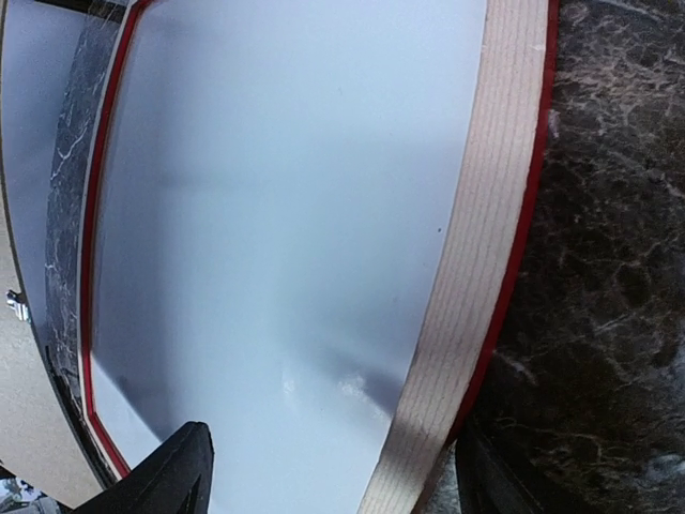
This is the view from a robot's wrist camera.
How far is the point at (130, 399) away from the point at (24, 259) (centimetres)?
54.5
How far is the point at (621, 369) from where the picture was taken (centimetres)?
7.1
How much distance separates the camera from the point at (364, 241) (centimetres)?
11.5
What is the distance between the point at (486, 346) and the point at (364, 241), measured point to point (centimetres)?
5.1
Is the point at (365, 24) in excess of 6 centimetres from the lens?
Yes.
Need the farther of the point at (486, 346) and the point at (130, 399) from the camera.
point at (130, 399)
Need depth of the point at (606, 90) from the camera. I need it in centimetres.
7.1
